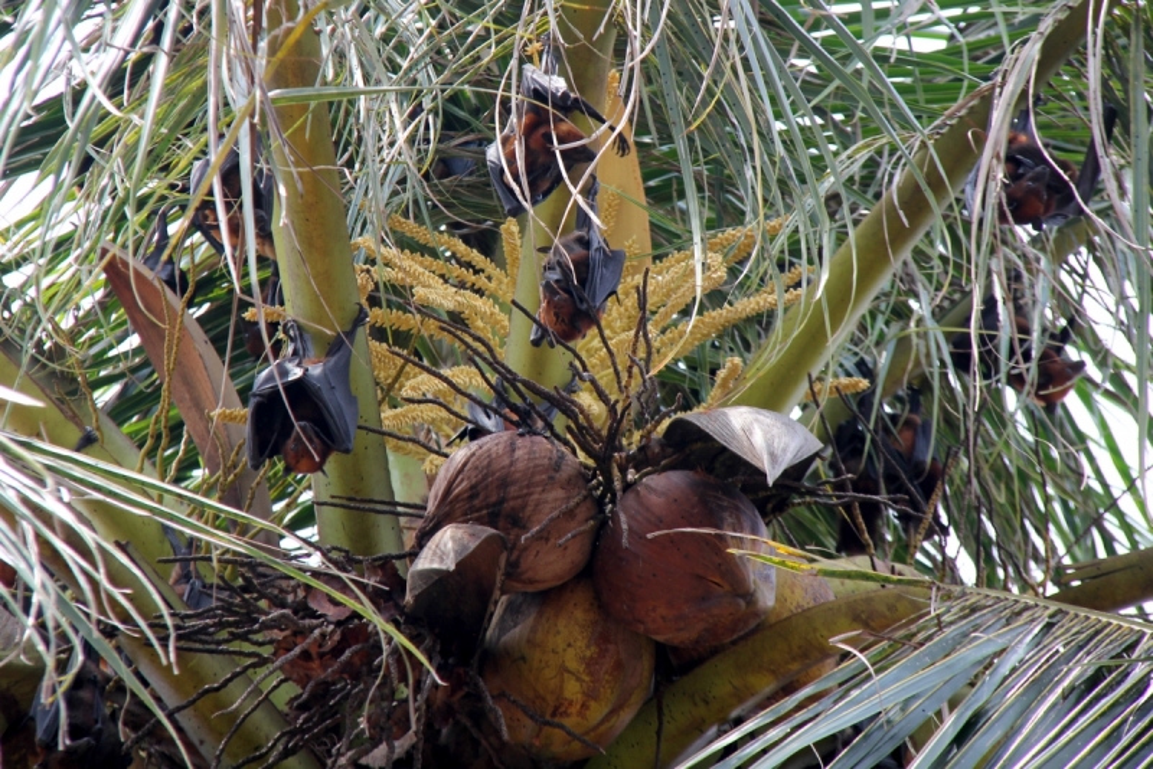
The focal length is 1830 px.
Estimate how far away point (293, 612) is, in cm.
209.1
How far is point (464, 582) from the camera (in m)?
2.039
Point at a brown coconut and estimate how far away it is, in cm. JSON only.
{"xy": [565, 670], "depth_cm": 210.4}
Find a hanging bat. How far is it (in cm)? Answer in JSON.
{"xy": [577, 280], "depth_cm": 217.5}
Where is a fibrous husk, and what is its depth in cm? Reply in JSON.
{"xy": [683, 562], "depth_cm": 206.6}
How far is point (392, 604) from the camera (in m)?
2.113
